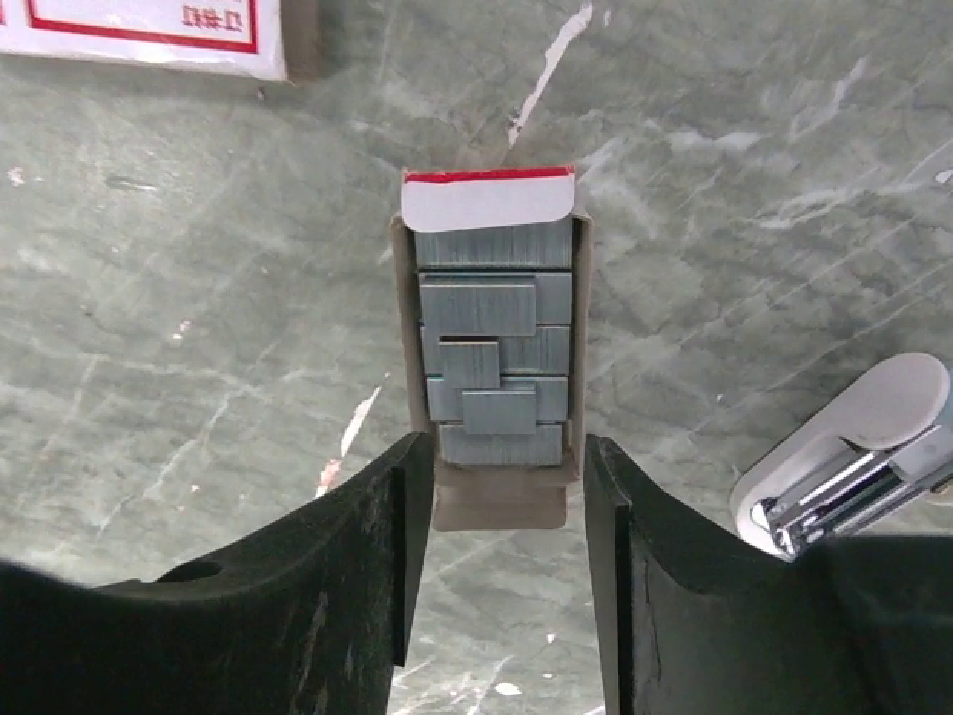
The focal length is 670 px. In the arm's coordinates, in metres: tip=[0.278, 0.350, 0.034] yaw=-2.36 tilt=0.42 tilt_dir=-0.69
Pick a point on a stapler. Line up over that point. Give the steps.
Stapler: pixel (930, 428)
Spot straight below the gripper: (511, 430)
Offset right in the picture ≈ 0.093 m
Offset up in the picture ≈ 0.007 m
Picture right, in the arm's axes = (cos(yaw), sin(yaw)) = (cos(-2.36), sin(-2.36)) = (-0.710, -0.704)
Picture up, in the arm's axes = (-sin(yaw), cos(yaw)) = (0.704, -0.710)
Move = offset right × picture right + offset up × picture up = 0.093 × (-0.710, -0.704) + 0.007 × (0.704, -0.710) = (-0.061, -0.070) m
Target = tip + move = (0.278, 0.350) + (-0.061, -0.070) = (0.217, 0.280) m
Length of the move = √((-0.061)² + (-0.070)²) = 0.093 m
Already lined up (within 0.02 m)? 0.093 ≥ 0.02, so no
